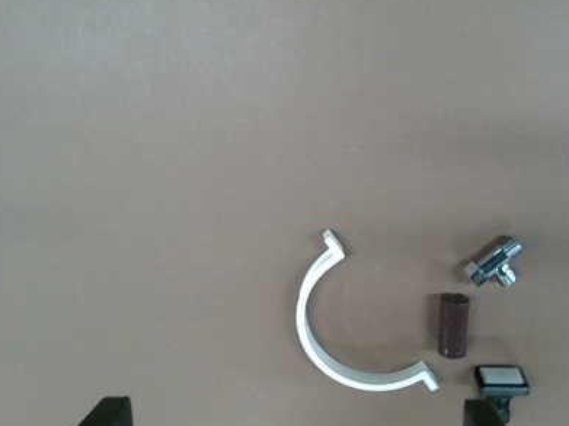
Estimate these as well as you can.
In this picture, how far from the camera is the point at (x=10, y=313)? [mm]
623
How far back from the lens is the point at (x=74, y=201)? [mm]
585
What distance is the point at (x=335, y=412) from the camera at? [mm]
612
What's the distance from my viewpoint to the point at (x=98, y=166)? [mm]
574
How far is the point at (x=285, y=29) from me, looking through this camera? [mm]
525
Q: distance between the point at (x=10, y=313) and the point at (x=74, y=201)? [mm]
148
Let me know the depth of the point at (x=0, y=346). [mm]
633
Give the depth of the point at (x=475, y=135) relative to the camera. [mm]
529
